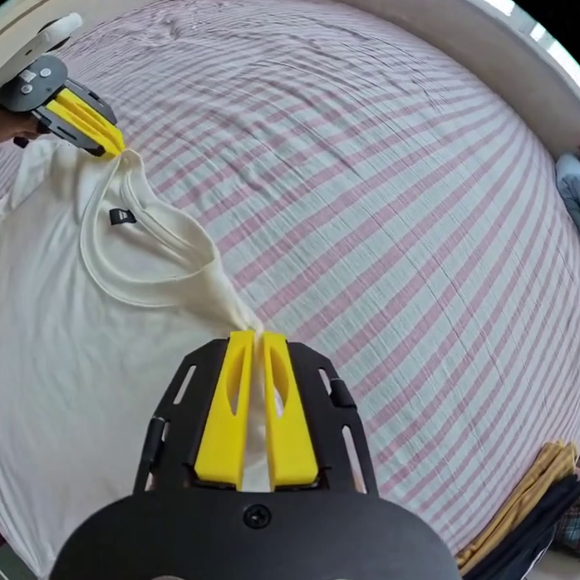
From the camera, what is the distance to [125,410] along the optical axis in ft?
0.506

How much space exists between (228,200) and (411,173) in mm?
223

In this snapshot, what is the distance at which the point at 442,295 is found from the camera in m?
0.223

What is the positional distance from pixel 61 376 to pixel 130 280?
0.432 feet

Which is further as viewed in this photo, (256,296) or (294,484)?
(256,296)

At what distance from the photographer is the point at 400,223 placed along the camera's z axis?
0.235 meters

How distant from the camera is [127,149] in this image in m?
0.218

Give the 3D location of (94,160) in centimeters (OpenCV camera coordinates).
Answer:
(-25.1, -19.3, 22.1)

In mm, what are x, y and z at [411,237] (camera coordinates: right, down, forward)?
(130, -60, 233)

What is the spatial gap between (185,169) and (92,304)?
0.174 metres

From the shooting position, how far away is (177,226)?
195mm

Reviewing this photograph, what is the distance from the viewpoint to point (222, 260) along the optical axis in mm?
204

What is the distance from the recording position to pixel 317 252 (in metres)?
0.214

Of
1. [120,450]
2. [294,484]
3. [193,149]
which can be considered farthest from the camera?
[193,149]

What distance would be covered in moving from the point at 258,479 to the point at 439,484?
0.212m

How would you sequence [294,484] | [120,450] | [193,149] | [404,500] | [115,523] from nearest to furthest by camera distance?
1. [115,523]
2. [294,484]
3. [120,450]
4. [404,500]
5. [193,149]

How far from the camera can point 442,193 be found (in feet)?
0.851

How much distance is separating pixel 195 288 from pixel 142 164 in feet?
0.618

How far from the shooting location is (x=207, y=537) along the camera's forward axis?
0.028 metres

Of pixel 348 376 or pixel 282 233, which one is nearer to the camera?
pixel 348 376

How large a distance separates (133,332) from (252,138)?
247 mm

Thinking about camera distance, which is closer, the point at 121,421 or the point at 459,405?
the point at 121,421

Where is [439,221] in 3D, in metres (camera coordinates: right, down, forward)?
(0.177, -0.087, 0.246)
